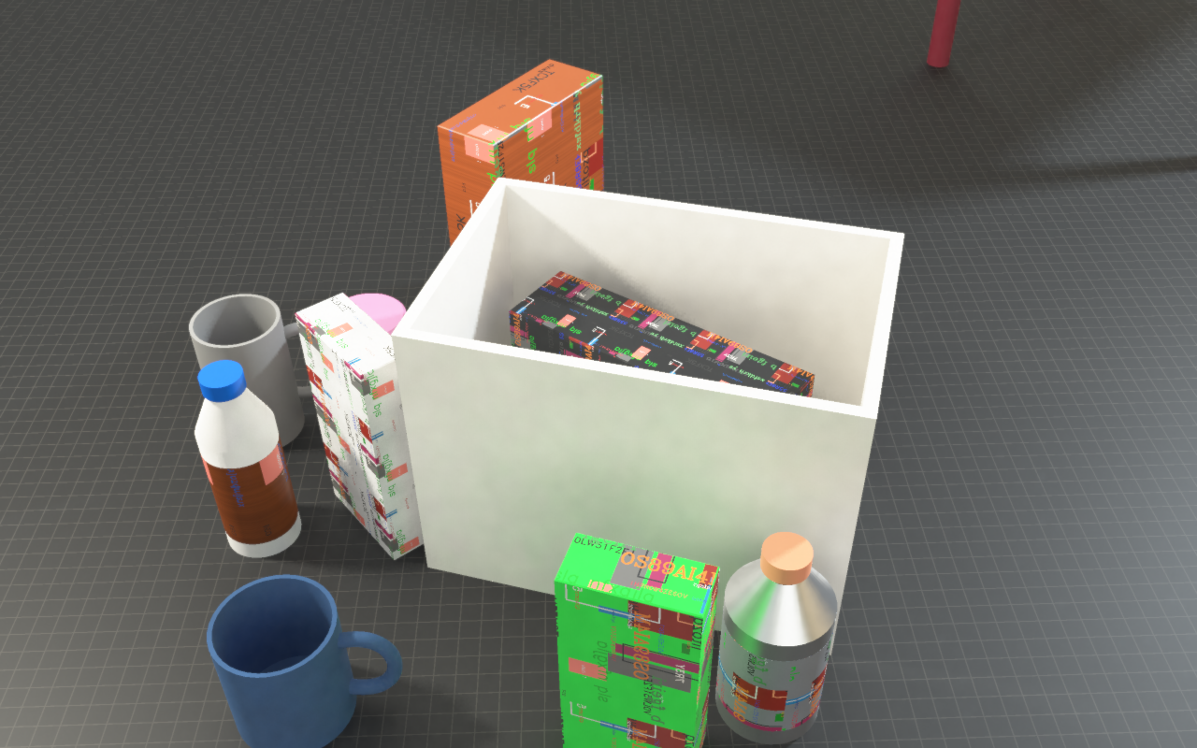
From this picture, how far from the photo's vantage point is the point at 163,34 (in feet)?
5.31

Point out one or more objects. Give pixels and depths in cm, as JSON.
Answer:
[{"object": "box", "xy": [633, 646], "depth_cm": 65.7}, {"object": "mug", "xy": [281, 640], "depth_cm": 78.9}]

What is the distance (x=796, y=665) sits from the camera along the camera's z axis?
698mm

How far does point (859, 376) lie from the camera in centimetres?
88.8

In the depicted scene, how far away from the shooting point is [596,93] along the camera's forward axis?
1007 millimetres

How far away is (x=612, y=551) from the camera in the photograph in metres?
0.66

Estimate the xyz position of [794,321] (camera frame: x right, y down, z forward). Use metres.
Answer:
(0.147, -0.040, 0.872)

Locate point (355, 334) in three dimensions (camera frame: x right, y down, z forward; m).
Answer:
(-0.165, -0.027, 0.792)

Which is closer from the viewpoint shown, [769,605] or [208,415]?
[769,605]

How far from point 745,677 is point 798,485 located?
0.12 m

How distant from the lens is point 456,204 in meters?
0.98

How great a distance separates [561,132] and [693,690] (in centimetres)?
50.8

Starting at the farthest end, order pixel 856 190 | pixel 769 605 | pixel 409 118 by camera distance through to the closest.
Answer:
1. pixel 409 118
2. pixel 856 190
3. pixel 769 605

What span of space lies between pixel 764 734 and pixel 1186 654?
12.08 inches

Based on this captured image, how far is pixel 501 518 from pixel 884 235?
1.088ft

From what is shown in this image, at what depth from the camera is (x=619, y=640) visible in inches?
25.88

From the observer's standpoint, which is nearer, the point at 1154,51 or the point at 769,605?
the point at 769,605

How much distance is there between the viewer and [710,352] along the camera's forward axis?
80.0 centimetres
